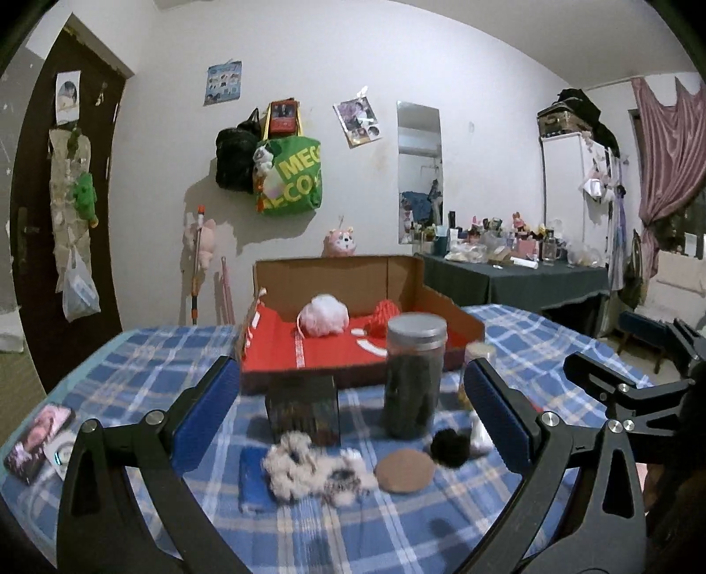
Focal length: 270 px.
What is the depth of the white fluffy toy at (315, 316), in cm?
50.8
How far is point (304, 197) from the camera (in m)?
1.233
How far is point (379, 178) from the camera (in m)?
1.436
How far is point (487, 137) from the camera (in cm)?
153.0
